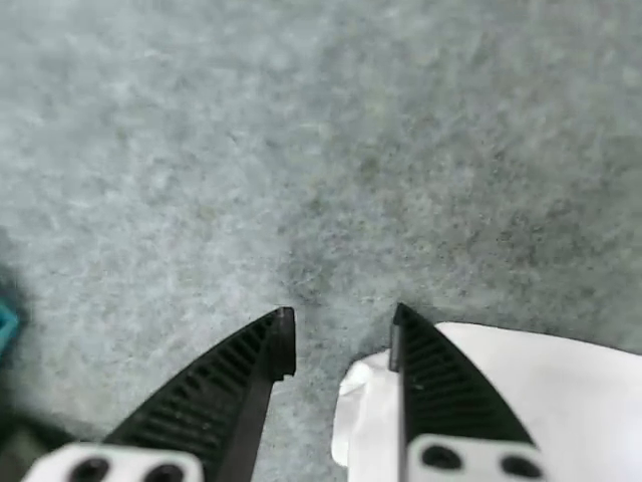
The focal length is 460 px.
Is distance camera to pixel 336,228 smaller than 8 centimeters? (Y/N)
N
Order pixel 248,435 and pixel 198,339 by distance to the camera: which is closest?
pixel 248,435
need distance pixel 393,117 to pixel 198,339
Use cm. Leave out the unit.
8.2
